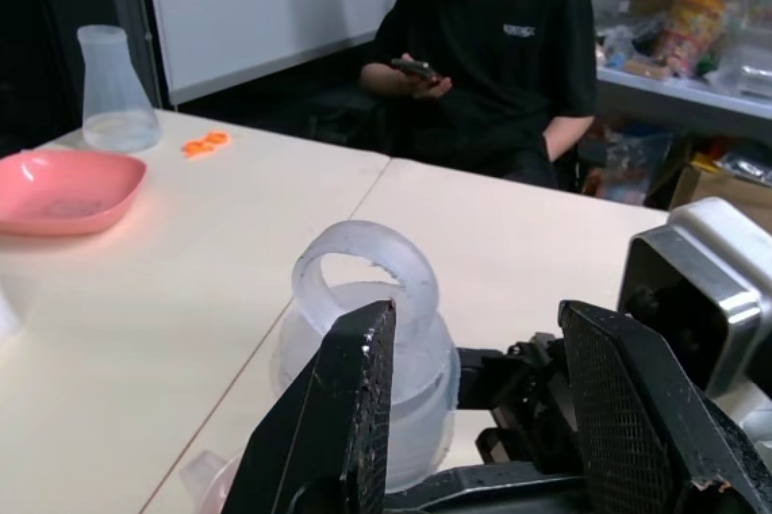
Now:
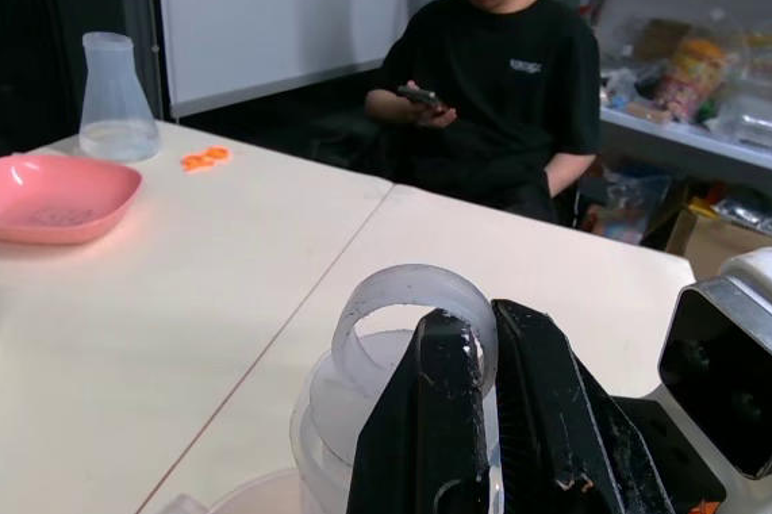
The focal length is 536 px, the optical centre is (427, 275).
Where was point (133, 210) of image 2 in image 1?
[139, 198]
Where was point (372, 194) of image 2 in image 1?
[370, 169]
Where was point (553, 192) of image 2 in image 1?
[552, 157]
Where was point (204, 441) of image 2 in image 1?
[222, 410]
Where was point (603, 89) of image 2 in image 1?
[600, 49]
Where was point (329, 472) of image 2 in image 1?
hidden
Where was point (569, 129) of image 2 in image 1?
[566, 91]
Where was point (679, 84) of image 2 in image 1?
[677, 38]
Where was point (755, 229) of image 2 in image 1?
[759, 182]
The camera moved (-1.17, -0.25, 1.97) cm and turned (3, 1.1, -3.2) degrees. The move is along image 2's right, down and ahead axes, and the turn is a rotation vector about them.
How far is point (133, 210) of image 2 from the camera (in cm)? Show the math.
In image 1: (139, 198)
Lens distortion: small
With the camera's turn undone = (139, 198) rotated by (-3, -1.1, 3.2) degrees = (132, 210)
Disparity in x = 132 - 133 = -1 px, too small to triangulate
Depth by eye ≈ 54.1 cm
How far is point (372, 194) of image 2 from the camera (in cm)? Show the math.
In image 1: (370, 169)
Lens distortion: small
With the camera's turn undone = (370, 169) rotated by (-3, -1.1, 3.2) degrees = (365, 194)
Disparity in x = 365 - 372 = -7 px, too small to triangulate
Depth by eye ≈ 67.6 cm
